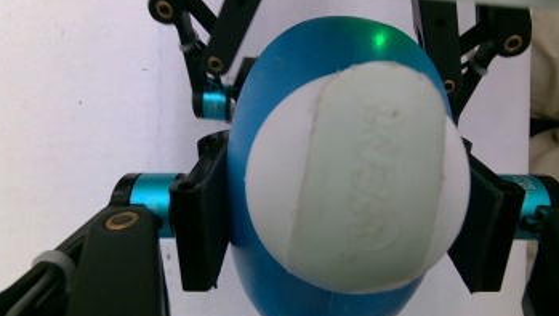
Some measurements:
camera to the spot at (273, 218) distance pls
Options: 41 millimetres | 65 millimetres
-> 65 millimetres
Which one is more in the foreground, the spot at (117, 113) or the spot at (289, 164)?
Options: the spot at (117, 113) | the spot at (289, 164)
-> the spot at (289, 164)
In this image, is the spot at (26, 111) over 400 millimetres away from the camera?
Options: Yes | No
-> No
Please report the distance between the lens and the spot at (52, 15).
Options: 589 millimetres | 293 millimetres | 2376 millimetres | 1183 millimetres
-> 293 millimetres
